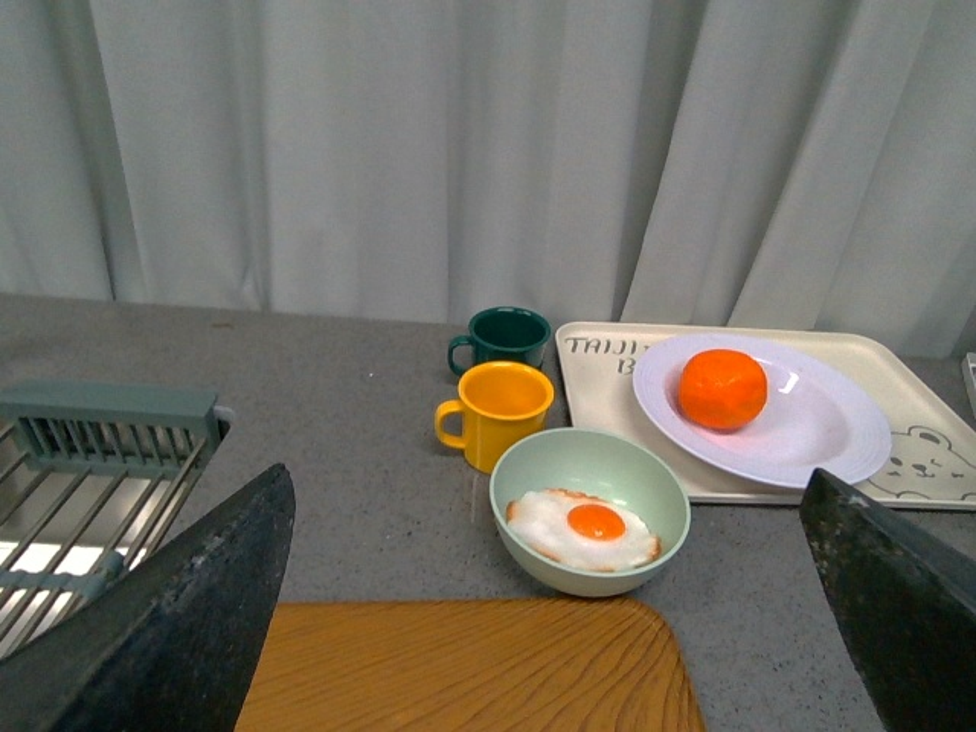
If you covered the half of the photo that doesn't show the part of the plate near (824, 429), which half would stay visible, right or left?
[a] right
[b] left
a
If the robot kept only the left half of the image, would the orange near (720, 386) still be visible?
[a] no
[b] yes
a
